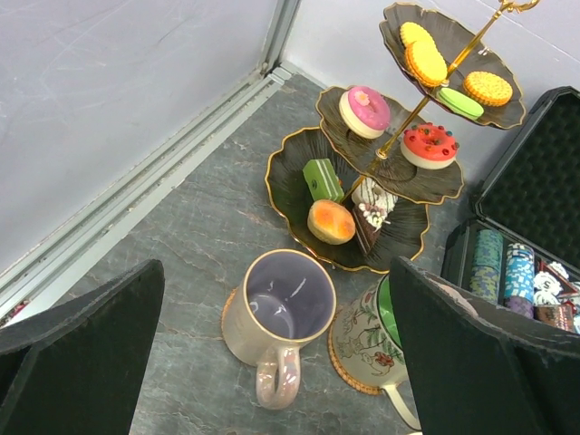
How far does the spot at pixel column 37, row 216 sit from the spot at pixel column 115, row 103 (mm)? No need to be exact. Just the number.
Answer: 153
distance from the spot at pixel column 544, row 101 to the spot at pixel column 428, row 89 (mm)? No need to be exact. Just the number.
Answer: 298
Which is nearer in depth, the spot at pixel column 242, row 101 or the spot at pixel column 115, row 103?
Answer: spot at pixel column 115, row 103
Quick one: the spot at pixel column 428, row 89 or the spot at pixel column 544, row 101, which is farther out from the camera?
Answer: spot at pixel column 544, row 101
